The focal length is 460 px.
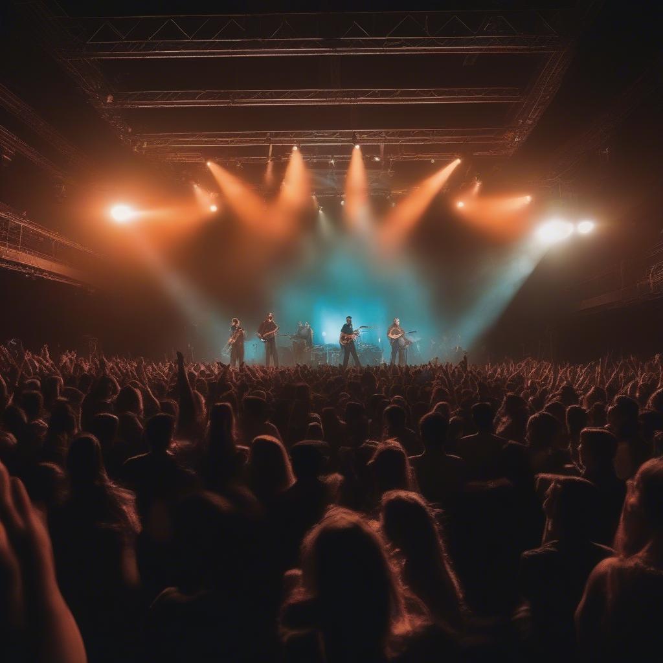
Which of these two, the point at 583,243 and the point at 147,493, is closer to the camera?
the point at 147,493

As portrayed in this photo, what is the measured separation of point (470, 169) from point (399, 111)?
4.32 m

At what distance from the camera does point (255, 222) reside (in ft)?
78.8

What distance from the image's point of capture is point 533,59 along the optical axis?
12.1m

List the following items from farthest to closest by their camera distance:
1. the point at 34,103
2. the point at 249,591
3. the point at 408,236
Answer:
the point at 408,236
the point at 34,103
the point at 249,591

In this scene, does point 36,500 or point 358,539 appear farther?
point 36,500

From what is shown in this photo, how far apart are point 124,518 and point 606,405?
5238 millimetres

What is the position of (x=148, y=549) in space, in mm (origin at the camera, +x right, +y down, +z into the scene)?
(-855, 1018, 2145)

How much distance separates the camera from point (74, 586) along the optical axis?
6.09 feet

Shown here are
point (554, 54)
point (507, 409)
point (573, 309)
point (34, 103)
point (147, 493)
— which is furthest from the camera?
point (573, 309)

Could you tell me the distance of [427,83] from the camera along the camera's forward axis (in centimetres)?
1329

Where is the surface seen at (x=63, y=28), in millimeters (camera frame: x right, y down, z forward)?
(-5822, -6596, 9977)

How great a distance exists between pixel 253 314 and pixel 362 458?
950 inches

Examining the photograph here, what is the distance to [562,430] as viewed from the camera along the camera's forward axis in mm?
4383

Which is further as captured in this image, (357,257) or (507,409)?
(357,257)

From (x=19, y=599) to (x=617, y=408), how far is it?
13.2 feet

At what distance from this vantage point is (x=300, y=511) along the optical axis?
228 centimetres

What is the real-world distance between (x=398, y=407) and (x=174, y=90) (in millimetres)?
13068

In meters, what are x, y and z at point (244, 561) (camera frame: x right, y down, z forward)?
(-0.30, 0.79, 1.59)

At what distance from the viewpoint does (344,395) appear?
6043 millimetres

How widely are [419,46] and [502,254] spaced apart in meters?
15.1

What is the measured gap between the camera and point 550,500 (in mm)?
1917

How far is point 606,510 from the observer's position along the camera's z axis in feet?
7.47
